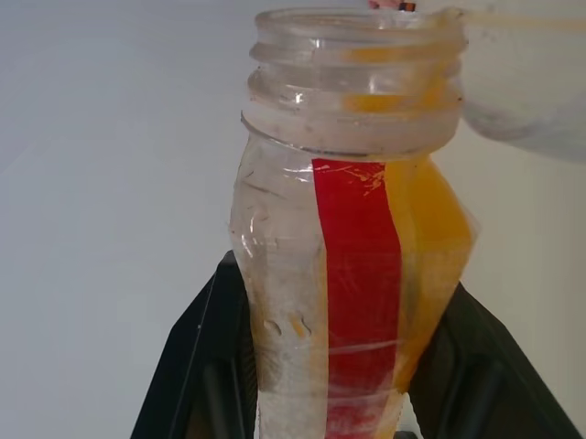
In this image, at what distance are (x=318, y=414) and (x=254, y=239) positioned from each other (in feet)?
0.139

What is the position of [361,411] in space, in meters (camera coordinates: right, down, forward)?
(0.014, 0.040, 0.075)

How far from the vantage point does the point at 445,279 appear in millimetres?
61

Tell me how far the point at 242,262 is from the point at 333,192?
0.068ft

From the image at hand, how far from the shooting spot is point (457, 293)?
2.63 inches

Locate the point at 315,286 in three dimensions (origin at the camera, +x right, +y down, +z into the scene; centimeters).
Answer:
(0.4, 1.1, 6.1)

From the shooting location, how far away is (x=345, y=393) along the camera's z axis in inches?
2.86

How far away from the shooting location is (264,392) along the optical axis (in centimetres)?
7.9

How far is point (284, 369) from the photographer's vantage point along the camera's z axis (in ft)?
0.239

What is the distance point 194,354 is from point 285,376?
0.022 meters

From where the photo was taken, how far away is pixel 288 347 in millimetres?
70

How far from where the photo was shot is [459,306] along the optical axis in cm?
6.5

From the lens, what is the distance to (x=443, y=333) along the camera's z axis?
0.210 ft

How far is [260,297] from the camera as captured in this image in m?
0.066

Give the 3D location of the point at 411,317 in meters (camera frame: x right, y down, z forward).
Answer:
(0.020, 0.017, 0.061)

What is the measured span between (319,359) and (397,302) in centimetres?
2.1

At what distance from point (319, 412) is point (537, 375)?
0.042m
